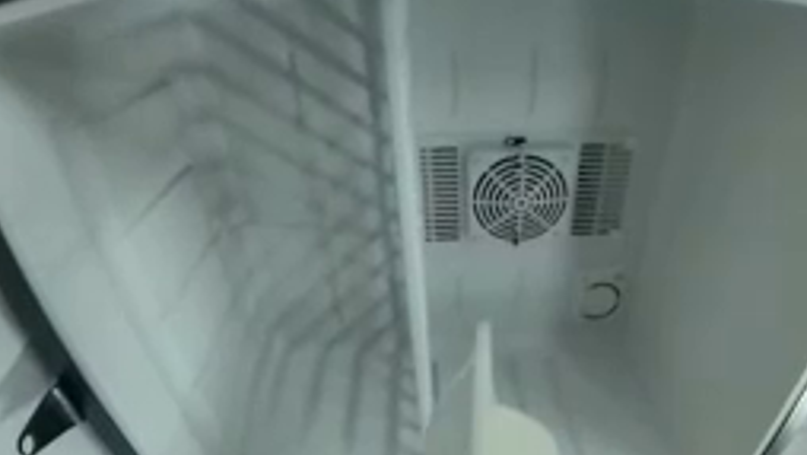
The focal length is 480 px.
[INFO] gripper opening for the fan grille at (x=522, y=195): 8.2 cm
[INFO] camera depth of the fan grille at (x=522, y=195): 39.8 cm
